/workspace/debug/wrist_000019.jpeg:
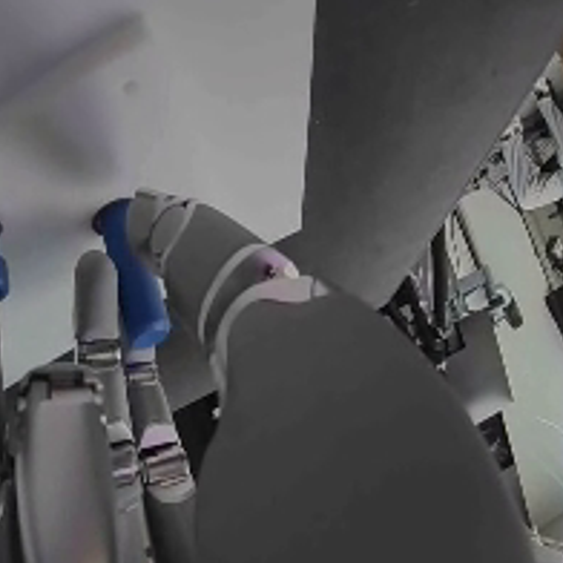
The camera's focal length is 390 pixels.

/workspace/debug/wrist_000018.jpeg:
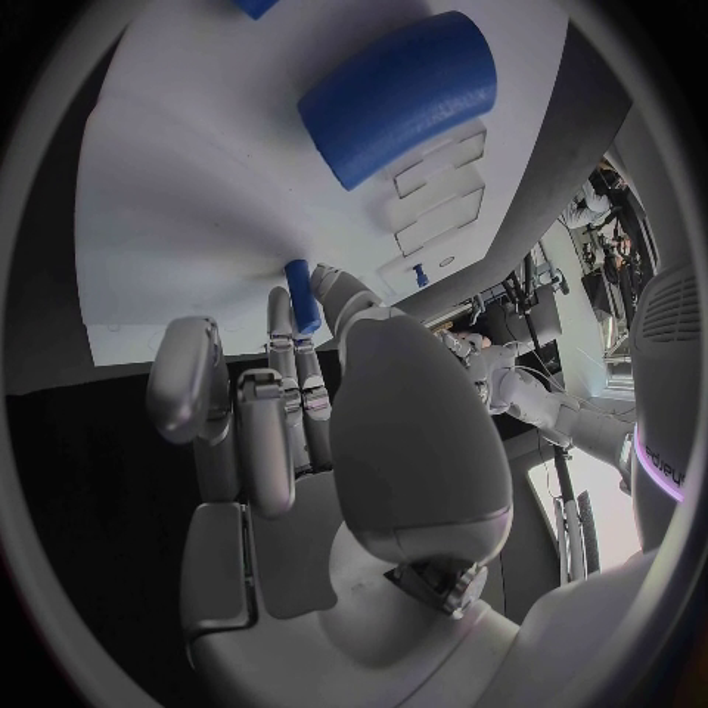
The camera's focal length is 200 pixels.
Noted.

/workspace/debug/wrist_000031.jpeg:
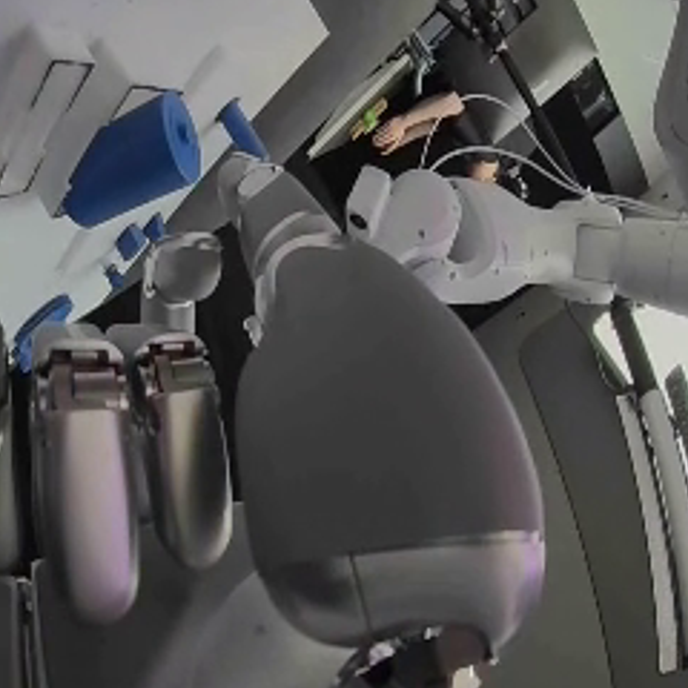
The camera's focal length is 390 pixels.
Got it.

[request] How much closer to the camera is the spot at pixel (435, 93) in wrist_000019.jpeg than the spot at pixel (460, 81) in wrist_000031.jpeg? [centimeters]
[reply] 121.3 centimeters
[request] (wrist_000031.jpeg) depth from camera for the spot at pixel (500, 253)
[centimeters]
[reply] 41.1 centimeters
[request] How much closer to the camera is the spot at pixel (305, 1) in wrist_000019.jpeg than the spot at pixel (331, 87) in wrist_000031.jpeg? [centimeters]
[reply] 39.3 centimeters
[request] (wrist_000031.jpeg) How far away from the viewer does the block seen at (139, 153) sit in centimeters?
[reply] 12.1 centimeters
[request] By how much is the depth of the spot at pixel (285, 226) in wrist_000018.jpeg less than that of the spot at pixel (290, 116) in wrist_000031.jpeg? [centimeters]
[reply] 35.3 centimeters
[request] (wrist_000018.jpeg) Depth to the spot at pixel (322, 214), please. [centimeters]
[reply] 10.8 centimeters
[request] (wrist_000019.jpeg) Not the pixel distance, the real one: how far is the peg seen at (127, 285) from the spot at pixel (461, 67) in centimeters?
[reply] 17.7 centimeters
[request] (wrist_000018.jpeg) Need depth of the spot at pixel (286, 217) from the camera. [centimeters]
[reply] 9.9 centimeters
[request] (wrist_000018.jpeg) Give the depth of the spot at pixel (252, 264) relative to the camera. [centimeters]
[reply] 12.1 centimeters
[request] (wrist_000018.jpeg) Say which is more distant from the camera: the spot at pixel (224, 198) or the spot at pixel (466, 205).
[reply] the spot at pixel (466, 205)
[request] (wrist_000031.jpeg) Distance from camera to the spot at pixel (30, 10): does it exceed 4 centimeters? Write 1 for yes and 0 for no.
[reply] 1
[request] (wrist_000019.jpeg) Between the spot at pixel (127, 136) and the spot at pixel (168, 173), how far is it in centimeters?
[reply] 2.8 centimeters
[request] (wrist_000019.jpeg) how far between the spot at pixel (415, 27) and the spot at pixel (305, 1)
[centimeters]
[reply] 5.9 centimeters
